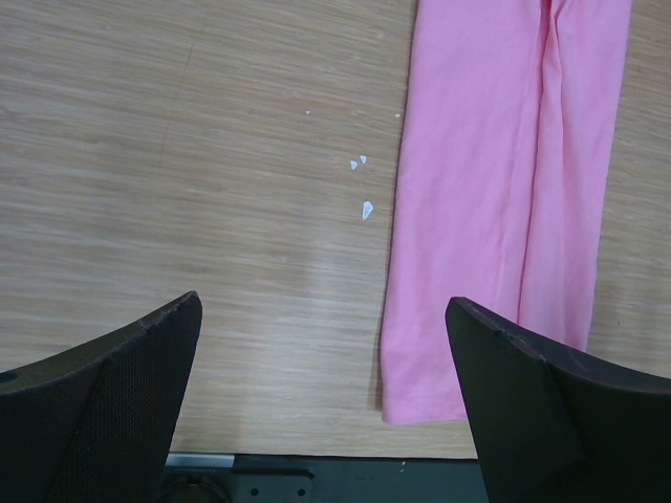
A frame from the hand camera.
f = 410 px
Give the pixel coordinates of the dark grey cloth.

I can't spot any dark grey cloth.

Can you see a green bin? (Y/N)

N.

How far should you strafe to line up with the light pink t-shirt at (503,157)? Answer in a sentence.

The horizontal offset in the image from the tool tip to the light pink t-shirt at (503,157) is 16.5 cm to the right.

